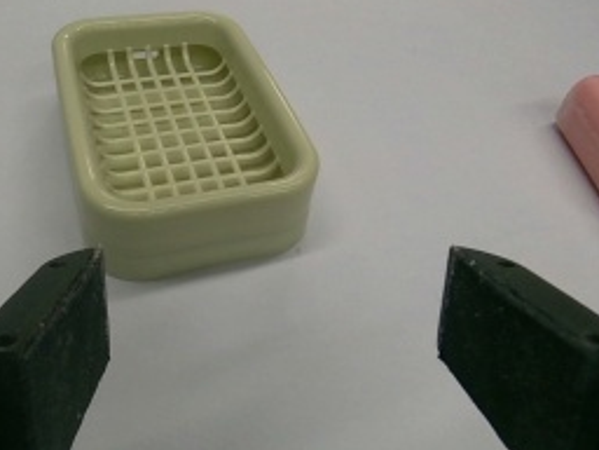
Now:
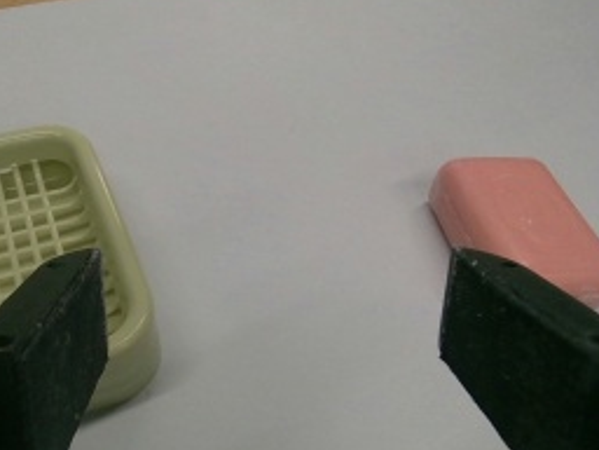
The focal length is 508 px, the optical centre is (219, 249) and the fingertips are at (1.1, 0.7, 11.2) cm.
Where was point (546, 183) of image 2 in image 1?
out of view
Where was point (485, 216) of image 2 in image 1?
out of view
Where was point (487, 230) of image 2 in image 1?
out of view
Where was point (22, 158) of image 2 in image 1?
[174, 39]
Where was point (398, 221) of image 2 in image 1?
[525, 135]
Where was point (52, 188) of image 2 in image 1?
[201, 71]
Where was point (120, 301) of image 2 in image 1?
[282, 160]
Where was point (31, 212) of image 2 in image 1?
[184, 89]
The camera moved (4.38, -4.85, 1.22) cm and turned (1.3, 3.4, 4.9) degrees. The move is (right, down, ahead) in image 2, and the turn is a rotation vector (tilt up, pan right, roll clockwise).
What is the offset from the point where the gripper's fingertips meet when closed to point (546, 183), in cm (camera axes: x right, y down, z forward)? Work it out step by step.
Same point in image 1: out of view, so can't triangulate
Depth ≈ 22.9 cm
Right of the camera ≈ 14.9 cm
Down from the camera ≈ -3.0 cm
From the fingertips = (right, down, depth) − fingertips = (14.9, -3.0, 22.9) − (1.1, 0.7, 11.2) = (13.8, -3.7, 11.7) cm
Between the fingers? no
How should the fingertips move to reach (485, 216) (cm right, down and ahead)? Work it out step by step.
Same point in image 1: out of view, so can't triangulate
Depth ≈ 21.4 cm
Right of the camera = (x − centre x) × depth / focal length = (485 − 219) × 21.4 / 508 = 11.2 cm
Down from the camera = (y − centre y) × depth / focal length = (216 − 249) × 21.4 / 508 = -1.4 cm
From the fingertips = (right, down, depth) − fingertips = (11.2, -1.4, 21.4) − (1.1, 0.7, 11.2) = (10.1, -2.1, 10.2) cm
Between the fingers? no
